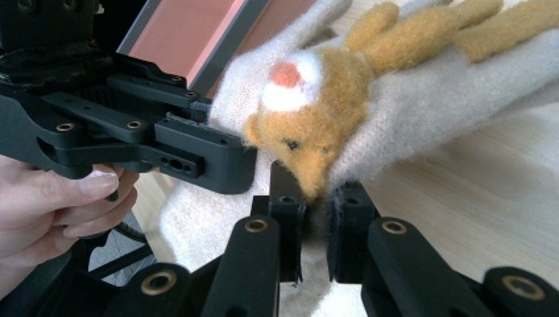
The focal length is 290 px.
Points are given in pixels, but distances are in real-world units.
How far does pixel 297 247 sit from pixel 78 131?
9.4 cm

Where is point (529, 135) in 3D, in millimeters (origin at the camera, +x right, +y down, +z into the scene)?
(144, -13, 163)

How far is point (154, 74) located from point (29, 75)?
0.06m

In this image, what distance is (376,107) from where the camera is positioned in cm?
9.0

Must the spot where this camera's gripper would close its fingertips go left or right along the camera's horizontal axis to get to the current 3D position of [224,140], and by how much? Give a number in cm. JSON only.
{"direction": "left", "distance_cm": 3.0}

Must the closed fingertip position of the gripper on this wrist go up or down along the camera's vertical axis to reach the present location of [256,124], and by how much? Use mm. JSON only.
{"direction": "up", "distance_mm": 20}

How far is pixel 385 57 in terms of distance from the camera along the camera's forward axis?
8.2 centimetres

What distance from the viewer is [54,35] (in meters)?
0.14

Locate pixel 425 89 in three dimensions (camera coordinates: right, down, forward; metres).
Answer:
(0.042, -0.020, 0.082)

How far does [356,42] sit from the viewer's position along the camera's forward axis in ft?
0.28

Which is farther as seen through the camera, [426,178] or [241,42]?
[241,42]

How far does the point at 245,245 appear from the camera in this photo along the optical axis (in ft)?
0.20

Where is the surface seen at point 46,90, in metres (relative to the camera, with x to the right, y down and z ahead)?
(-0.102, -0.030, 0.125)

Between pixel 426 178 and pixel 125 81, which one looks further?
pixel 426 178

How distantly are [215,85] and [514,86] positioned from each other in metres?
0.19

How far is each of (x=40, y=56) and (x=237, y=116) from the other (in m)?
0.10

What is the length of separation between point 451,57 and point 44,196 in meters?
0.18

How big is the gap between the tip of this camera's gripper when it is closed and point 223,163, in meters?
0.03

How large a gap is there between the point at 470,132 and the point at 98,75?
0.22 meters

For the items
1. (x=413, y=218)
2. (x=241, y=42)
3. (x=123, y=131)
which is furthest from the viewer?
(x=241, y=42)

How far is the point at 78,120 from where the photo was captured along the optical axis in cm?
11.6

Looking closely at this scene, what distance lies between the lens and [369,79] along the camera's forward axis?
0.300 feet

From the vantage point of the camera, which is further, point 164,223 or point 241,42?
point 241,42

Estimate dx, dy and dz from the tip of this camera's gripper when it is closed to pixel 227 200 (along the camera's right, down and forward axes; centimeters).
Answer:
(-3.3, 1.3, 2.2)

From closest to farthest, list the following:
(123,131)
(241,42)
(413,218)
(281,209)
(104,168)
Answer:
(281,209) < (123,131) < (104,168) < (413,218) < (241,42)

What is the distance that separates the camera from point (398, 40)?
81 millimetres

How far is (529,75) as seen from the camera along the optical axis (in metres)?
0.08
